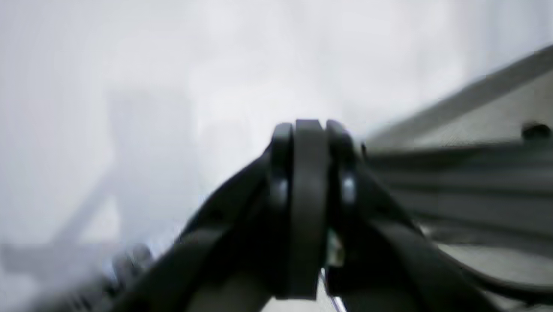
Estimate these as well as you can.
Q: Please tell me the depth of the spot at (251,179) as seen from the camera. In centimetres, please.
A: 9.8
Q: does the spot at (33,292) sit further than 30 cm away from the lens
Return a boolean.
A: false
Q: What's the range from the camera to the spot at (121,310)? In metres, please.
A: 0.063
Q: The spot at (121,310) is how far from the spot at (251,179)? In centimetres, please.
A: 4.3
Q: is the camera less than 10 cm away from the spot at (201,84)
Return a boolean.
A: false
